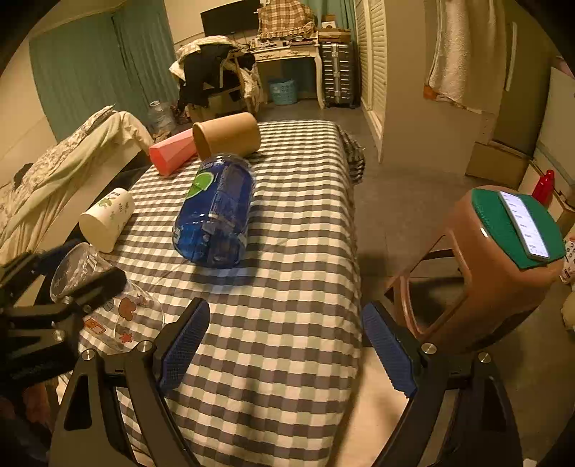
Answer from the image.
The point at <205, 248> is 1.3 inches above the table.
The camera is 6.2 inches above the table.
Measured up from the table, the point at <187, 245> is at 1.6 inches.
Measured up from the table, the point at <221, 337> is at 0.0 inches.
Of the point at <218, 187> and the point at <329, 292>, the point at <329, 292> is lower.
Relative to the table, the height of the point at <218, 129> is 2.7 inches.
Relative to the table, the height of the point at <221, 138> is 2.2 inches.
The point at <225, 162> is 2.5 inches above the table.
